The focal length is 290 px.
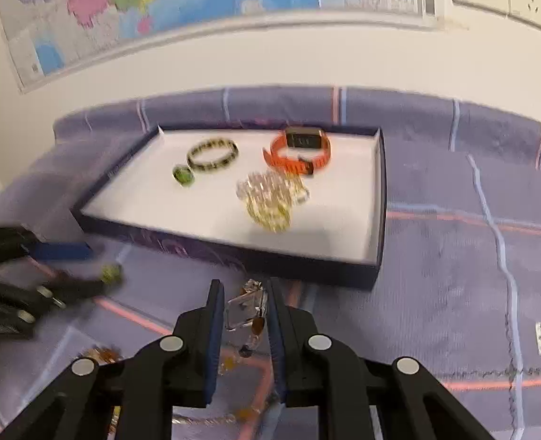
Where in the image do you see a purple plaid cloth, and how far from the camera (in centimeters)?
(453, 241), 20.8 centimeters

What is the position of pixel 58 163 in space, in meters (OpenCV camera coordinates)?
(-0.380, -0.103, 0.417)

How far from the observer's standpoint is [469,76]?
11.51 inches

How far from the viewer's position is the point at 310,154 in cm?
31.9

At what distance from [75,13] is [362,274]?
2.087 feet

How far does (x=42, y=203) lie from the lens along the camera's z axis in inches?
12.97

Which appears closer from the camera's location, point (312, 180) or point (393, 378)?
point (393, 378)

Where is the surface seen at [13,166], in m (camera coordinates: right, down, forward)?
(-1.058, -0.219, 0.834)

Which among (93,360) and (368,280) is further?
(368,280)

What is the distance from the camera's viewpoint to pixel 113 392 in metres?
0.059

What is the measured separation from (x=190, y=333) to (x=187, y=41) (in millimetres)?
442

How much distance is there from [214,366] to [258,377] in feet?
0.326

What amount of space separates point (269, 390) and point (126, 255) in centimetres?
17.7

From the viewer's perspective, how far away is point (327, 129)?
314mm

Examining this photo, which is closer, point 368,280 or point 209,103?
point 368,280

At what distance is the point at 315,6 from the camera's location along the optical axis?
0.300 metres

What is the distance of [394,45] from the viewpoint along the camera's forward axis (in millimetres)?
306

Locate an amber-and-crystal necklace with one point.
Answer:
[247, 312]

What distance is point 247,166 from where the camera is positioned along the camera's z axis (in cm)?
31.9
